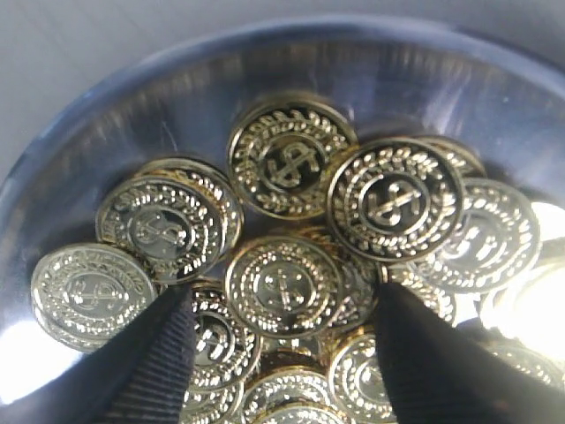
For this image, is the plate near (97, 140) less than 0.05 meters away from the camera?
1) No
2) Yes
Answer: 1
distance from camera to the surface at (294, 55)?
1) 0.05 meters
2) 0.10 meters
3) 0.03 meters
4) 0.19 meters
Answer: 2
Report the point-to-point distance between the plate near (97, 140) and the surface at (67, 298).
1) 0.08 meters
2) 0.05 meters
3) 0.12 meters
4) 0.03 meters
Answer: 2
